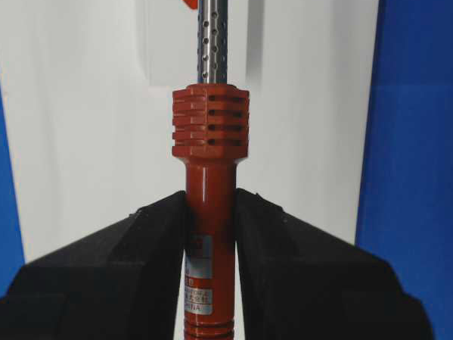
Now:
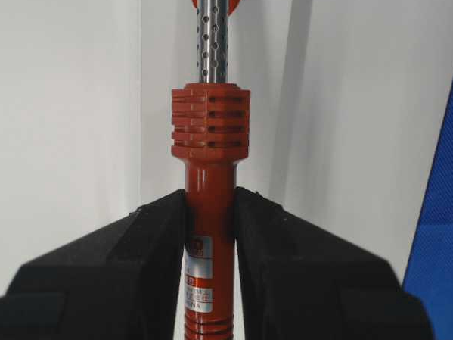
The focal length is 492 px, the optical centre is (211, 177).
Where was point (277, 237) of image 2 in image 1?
on the gripper
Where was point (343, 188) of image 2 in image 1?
[314, 26]
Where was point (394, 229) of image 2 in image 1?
[359, 65]
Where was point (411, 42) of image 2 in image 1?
out of view
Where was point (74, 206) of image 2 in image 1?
[95, 46]
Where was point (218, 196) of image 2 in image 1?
moved
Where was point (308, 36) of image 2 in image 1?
out of view
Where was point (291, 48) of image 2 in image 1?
out of view
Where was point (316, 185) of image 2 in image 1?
[291, 23]
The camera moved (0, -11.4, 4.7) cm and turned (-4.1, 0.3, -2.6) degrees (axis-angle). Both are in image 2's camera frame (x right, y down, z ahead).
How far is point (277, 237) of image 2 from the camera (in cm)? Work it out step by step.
Match in image 1: it moves with the camera, so can't triangulate
Depth ≈ 10.2 cm
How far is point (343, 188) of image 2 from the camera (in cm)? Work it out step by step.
Match in image 1: (314, 26)
Lens distortion: small
Corrected for the turn = (314, 26) rotated by (4.1, -0.3, 2.6) degrees = (322, -8)
Shift in y = -8 - 188 = -196 px
Pixels from centre = -8 - 177 = -185 px
Depth = (focal length · move down - pixels from centre · move ahead) / shift = (492 · (-11.4) - (-185) · 4.7) / (-196) = (-5608.8 - (-869.5)) / (-196) = -4739.3 / (-196) = 24.2 cm
